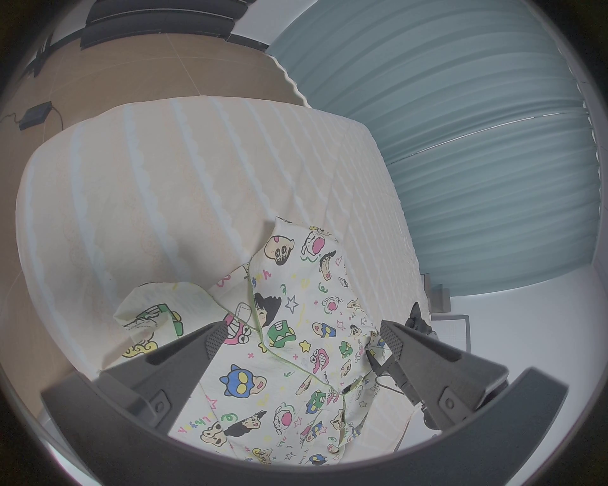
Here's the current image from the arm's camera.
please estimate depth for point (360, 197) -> 54.3 cm
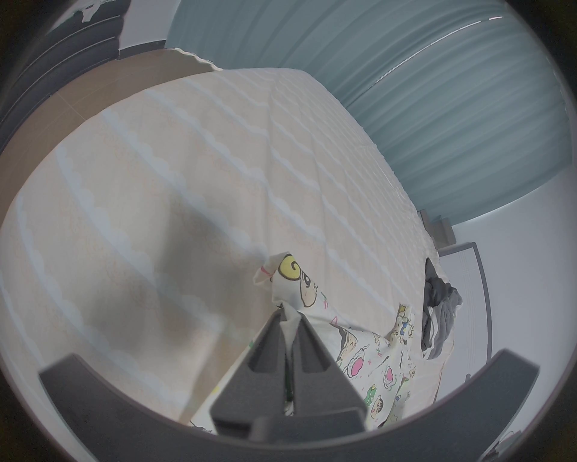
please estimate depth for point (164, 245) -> 11.0 cm
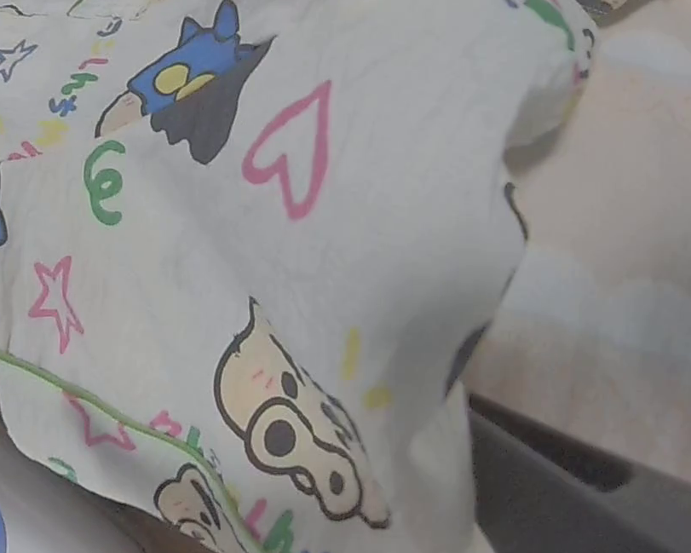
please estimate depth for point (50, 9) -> 12.4 cm
